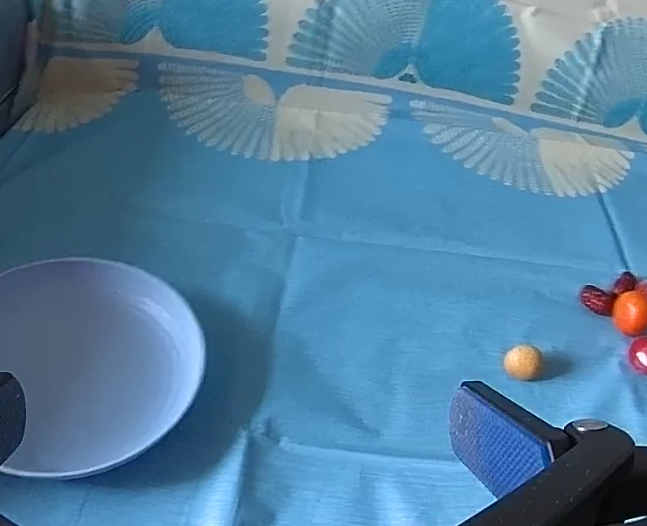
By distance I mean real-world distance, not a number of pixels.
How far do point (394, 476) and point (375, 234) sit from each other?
0.787ft

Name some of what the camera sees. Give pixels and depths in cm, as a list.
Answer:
- blue patterned cloth [376, 256]: 55.4 cm
- empty pale-blue round plate [105, 335]: 44.6 cm
- small round beige fruit [522, 363]: 45.7 cm

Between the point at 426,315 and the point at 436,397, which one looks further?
the point at 426,315

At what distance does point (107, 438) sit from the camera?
38.1 centimetres

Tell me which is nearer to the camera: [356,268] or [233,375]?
[233,375]

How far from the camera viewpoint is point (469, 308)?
20.30 inches

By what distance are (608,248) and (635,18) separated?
0.301 metres

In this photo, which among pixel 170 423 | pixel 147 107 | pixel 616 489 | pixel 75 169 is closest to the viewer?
pixel 616 489

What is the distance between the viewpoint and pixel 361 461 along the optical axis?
1.316 feet

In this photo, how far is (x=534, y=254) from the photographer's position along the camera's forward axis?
572 millimetres

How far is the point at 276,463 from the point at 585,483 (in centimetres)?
33.3

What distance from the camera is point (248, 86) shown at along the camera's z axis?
729 millimetres

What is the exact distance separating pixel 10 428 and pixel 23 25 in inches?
27.25

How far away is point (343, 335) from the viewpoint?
483mm

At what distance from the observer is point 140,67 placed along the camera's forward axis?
2.362 feet

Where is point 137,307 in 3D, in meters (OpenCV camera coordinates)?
(-0.135, 0.034, 0.465)

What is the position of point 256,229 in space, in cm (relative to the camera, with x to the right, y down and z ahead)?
(-5.8, -2.9, 56.8)

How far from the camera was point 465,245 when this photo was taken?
574mm
